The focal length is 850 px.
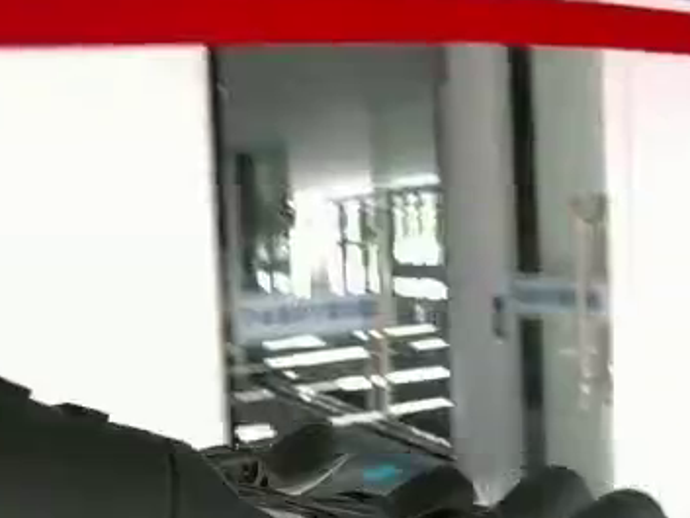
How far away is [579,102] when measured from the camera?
3305mm

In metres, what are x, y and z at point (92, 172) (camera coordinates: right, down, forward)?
(-0.799, -0.276, 2.836)

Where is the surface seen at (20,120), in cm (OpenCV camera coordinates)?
(-98.7, -42.6, 273.7)

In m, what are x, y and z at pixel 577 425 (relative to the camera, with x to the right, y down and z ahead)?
(0.967, 0.689, 3.408)

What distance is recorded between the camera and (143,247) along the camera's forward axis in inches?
114.78

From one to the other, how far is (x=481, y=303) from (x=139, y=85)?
6.402 feet

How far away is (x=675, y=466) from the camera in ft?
10.93

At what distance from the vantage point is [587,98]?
3251 mm

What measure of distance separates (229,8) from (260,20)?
1.03 inches

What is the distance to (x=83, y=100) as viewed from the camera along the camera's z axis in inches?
111.21

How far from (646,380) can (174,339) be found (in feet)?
5.90

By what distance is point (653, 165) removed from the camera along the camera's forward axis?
10.699 ft

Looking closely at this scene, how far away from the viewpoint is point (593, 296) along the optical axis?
10.522ft

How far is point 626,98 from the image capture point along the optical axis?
10.480ft

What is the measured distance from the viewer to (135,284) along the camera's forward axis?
2.91 metres

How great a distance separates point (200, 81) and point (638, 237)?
1.74m
